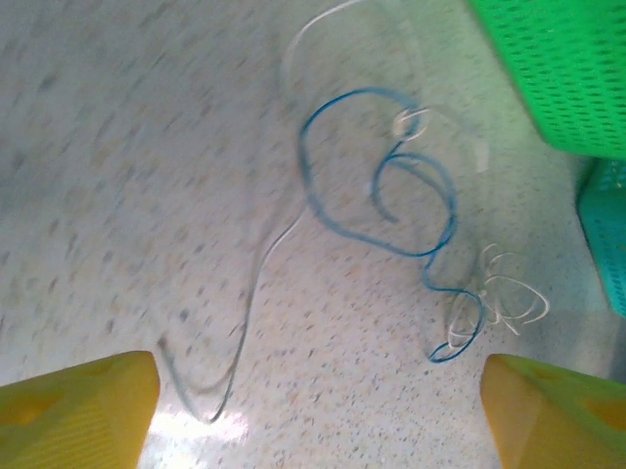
(1) Check the distance from my fingertips to the green basket at [561, 48].
Solution: Roughly 9.4 in
(2) Check the distance from my fingertips to the teal basket at [603, 197].
Solution: Roughly 14.5 in
